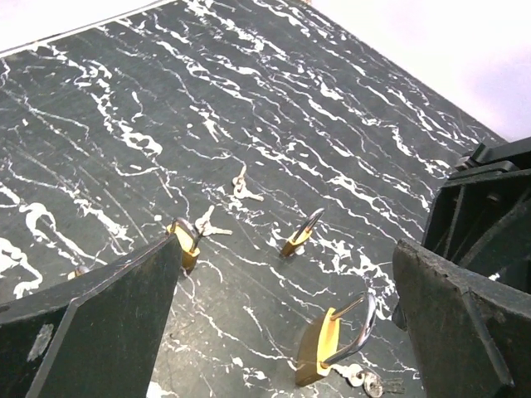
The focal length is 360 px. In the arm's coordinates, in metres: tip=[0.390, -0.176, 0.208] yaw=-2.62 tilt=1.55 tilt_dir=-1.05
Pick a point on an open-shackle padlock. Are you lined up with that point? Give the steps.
Open-shackle padlock: at (319, 352)
Going straight down, the gripper lands at: (201, 361)
Error right in the image ≈ 0.084 m
Error up in the image ≈ 0.005 m
Image right, in the arm's axes = (cos(yaw), sin(yaw)) = (cos(-2.62), sin(-2.62)) = (-0.867, -0.498)
Image up, in the arm's axes = (-sin(yaw), cos(yaw)) = (0.498, -0.867)
Move = error right × image right + error up × image up = 0.084 × (-0.867, -0.498) + 0.005 × (0.498, -0.867) = (-0.070, -0.046) m
Target = tip + move = (0.390, -0.176) + (-0.070, -0.046) = (0.320, -0.222) m
Distance to move = √((-0.070)² + (-0.046)²) = 0.084 m
Lined up (within 0.02 m)? 0.084 ≥ 0.02, so no
